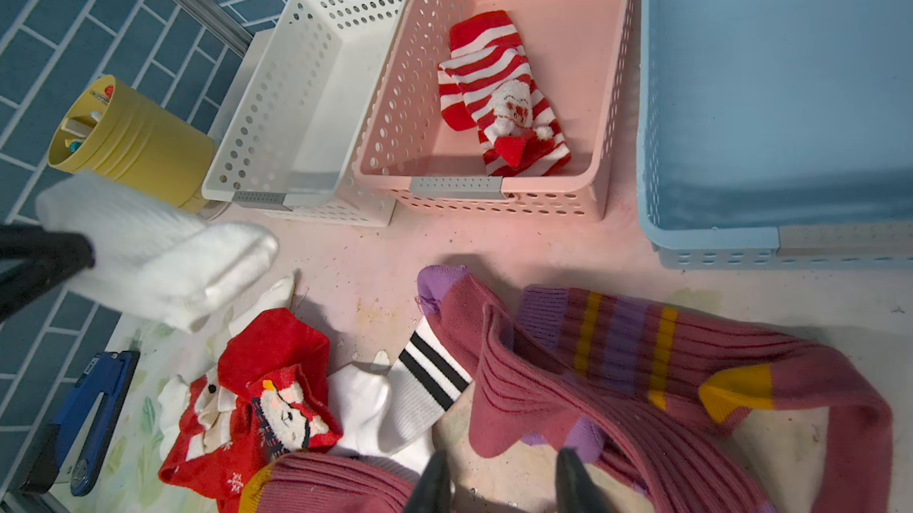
L/R of the blue basket located at [838, 82] w.r.t. gripper - Right.
fingers-to-blue basket located at [838, 82] vertical offset, gripper frame - Up 6 centimeters.
fingertips to the blue basket located at [838, 82] along approach axis - 24 centimeters.
